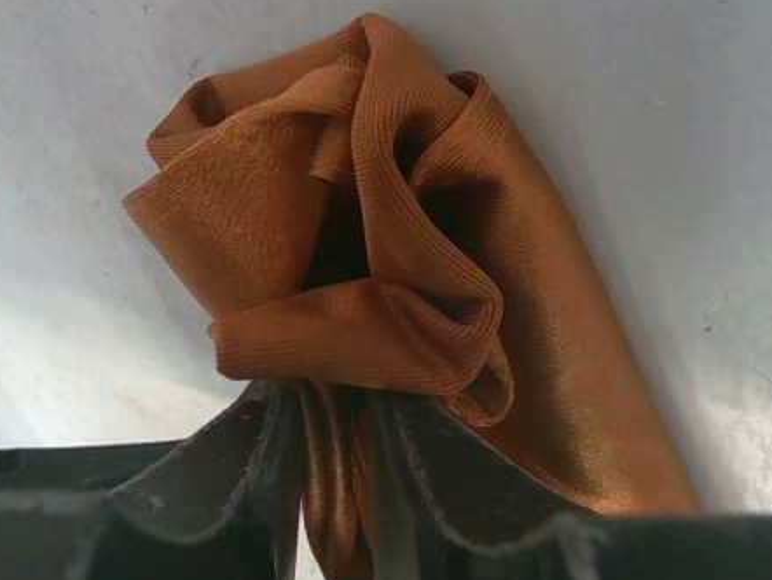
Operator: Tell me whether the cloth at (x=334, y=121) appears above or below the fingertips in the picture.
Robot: above
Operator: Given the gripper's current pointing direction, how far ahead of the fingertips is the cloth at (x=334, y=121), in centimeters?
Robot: 0.7
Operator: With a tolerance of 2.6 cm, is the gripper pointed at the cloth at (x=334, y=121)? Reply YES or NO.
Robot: NO
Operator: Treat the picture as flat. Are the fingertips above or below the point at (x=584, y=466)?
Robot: above
